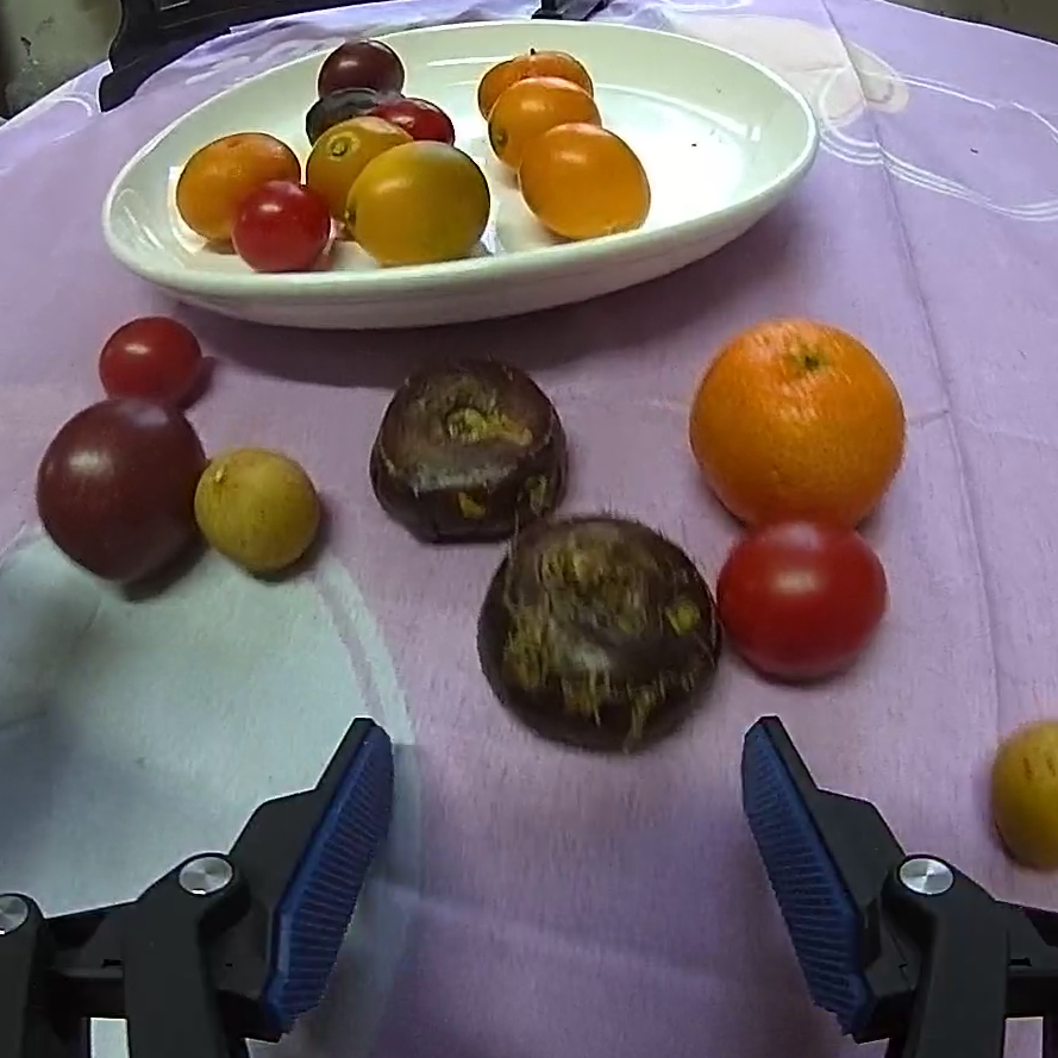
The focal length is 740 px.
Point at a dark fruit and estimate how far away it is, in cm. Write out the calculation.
Position in the image: (595, 619)
Opposite edges: (495, 574), (701, 692)
Size in pixels = √((701 − 495)² + (692 − 574)²) = 237 px
Actual size ≈ 4.0 cm
Depth = focal length × actual size / size in pixels = 740 × 4.0 / 237 = 12.5 cm
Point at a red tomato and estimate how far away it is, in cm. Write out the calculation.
Position in the image: (800, 592)
Opposite edges: (802, 521), (802, 680)
Size in pixels = 680 − 521 = 159 px
Actual size ≈ 2.8 cm
Depth = focal length × actual size / size in pixels = 740 × 2.8 / 159 = 13.0 cm
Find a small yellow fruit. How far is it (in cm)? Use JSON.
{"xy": [257, 506], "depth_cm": 13.7}
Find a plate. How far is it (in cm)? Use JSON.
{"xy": [720, 136], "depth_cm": 25.2}
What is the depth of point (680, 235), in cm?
16.0
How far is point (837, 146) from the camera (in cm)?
25.3
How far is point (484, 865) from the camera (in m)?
0.115
